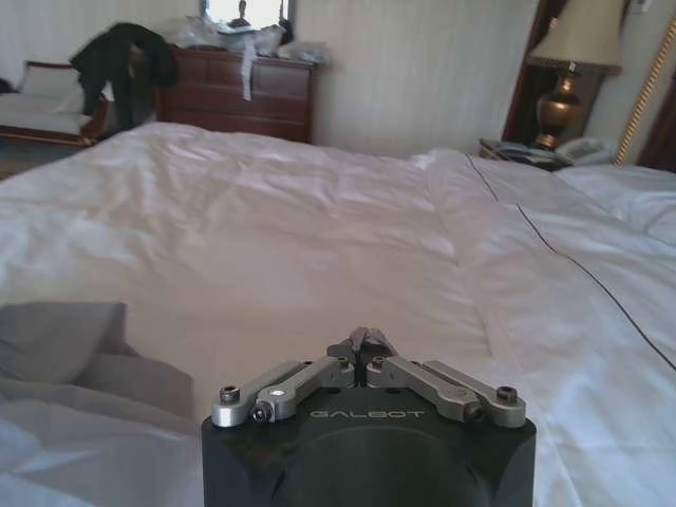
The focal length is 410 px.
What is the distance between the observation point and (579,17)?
1.94 m

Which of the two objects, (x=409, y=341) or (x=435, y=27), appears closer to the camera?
(x=409, y=341)

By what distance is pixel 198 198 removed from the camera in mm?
975

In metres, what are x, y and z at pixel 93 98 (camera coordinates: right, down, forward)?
(-1.590, -1.048, 2.717)

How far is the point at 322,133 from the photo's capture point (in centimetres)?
355.4

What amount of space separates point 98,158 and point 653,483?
134.7 centimetres

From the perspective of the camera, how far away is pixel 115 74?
2.59 meters

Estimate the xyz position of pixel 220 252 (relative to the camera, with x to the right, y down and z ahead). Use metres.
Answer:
(-0.203, -0.006, 0.743)

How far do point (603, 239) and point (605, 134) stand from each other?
1685 mm

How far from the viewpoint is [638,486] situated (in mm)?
367

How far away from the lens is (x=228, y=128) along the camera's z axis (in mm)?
3068

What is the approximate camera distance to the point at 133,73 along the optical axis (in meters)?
2.73

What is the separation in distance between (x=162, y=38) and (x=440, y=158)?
7.777ft

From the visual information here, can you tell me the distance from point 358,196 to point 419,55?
8.643ft

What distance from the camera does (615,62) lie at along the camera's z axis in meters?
1.93

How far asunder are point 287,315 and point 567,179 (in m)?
1.41

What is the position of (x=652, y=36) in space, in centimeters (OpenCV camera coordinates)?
(145.9, -100.8, 188.1)

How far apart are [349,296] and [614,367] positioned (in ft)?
1.17

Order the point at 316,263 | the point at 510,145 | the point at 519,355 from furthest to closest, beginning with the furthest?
the point at 510,145, the point at 316,263, the point at 519,355

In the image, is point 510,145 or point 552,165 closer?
point 552,165

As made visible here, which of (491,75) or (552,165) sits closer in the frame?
(552,165)

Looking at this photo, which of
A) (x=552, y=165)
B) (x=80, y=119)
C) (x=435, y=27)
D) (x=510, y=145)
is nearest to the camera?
(x=552, y=165)

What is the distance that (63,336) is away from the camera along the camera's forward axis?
392mm
